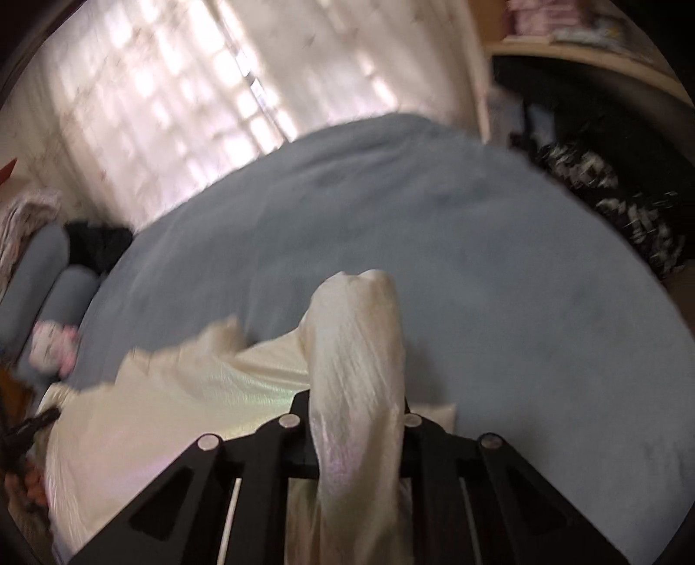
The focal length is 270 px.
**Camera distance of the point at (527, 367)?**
0.186 meters

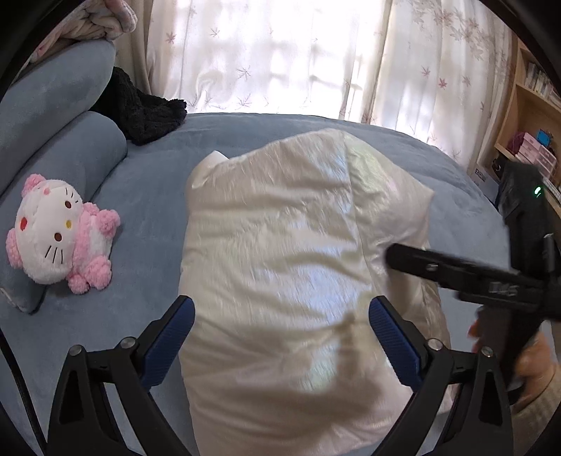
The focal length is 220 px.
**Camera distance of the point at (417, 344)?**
0.064 meters

